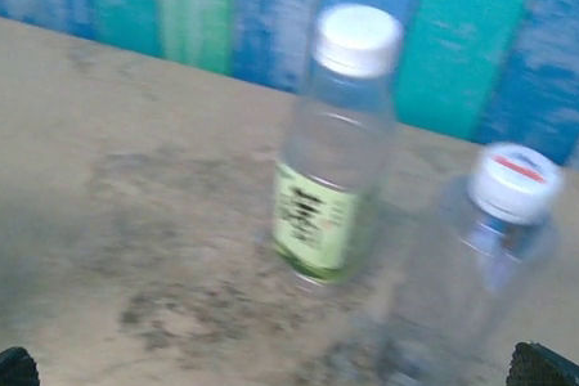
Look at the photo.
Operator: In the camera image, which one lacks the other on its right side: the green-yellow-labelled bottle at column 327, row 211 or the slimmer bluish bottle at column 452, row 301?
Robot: the slimmer bluish bottle
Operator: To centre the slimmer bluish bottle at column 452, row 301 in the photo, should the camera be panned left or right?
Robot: right
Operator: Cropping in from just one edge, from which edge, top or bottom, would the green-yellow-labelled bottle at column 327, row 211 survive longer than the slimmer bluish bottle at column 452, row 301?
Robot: bottom
